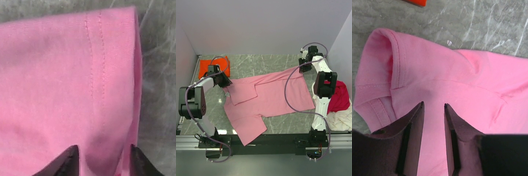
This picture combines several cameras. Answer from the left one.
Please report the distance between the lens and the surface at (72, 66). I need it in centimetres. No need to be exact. about 16 cm
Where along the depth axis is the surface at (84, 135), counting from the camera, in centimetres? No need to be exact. about 17 cm
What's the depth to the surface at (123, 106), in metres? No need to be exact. about 0.15 m
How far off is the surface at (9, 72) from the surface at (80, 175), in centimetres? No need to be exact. about 7 cm
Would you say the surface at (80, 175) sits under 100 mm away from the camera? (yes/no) no
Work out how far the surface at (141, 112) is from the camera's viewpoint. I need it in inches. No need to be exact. about 7 in
